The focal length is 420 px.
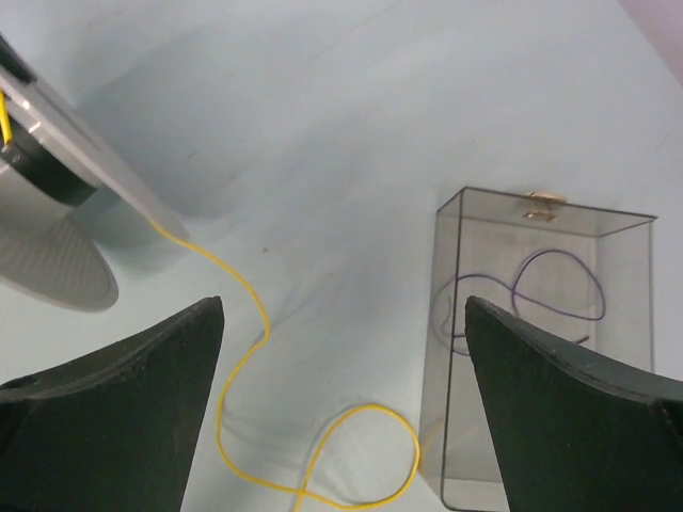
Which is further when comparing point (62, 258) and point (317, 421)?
point (317, 421)

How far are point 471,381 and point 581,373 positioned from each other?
28.8cm

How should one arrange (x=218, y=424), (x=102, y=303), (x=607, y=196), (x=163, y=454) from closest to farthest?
(x=163, y=454)
(x=102, y=303)
(x=218, y=424)
(x=607, y=196)

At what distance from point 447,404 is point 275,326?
0.476 feet

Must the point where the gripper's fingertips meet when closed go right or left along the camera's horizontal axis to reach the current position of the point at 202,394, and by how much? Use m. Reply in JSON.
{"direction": "left", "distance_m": 0.043}

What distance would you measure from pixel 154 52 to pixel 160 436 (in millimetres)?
372

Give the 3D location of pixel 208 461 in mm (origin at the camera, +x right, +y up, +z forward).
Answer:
(-106, -156, 318)

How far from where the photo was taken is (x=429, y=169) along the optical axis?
1.242 ft

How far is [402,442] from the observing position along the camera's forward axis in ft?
1.105

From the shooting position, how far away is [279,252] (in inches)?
13.81

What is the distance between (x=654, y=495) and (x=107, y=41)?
457 mm

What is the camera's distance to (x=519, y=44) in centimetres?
41.2

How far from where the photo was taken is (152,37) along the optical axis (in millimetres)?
369

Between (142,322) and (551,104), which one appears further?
(551,104)

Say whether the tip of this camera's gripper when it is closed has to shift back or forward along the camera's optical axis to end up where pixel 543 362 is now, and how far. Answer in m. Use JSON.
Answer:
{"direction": "back", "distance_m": 0.060}

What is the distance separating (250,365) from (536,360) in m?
0.275

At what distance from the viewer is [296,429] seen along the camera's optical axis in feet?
1.080

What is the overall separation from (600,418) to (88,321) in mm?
355

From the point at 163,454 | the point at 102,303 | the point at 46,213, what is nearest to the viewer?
the point at 163,454

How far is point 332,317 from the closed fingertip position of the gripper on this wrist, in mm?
200

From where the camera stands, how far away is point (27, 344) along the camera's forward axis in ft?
1.042

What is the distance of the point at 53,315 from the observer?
0.323 m

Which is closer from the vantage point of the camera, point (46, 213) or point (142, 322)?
point (46, 213)

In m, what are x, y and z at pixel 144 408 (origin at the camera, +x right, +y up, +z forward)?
(-0.045, -0.033, 0.092)

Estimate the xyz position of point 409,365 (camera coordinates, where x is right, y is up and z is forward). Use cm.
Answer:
(5.3, -8.9, 34.8)

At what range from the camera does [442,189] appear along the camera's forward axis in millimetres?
377

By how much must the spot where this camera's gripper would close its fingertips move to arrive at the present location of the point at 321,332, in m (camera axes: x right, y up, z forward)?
(-0.019, -0.044, 0.194)
